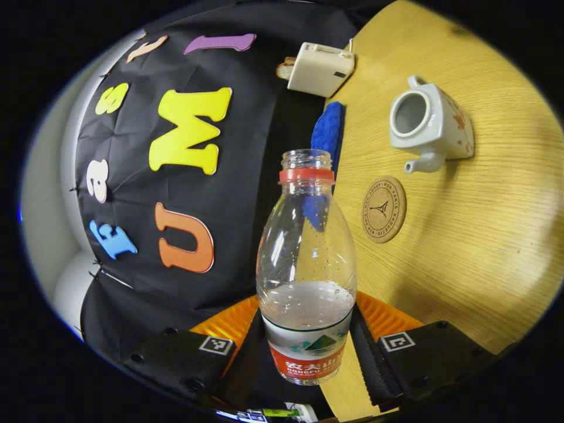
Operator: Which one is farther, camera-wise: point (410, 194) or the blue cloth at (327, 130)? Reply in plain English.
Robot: The blue cloth at (327, 130) is further.
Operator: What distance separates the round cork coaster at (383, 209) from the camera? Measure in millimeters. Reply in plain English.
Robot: Depth: 232 mm.
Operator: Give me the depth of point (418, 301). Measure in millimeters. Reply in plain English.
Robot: It's roughly 136 mm from the lens.
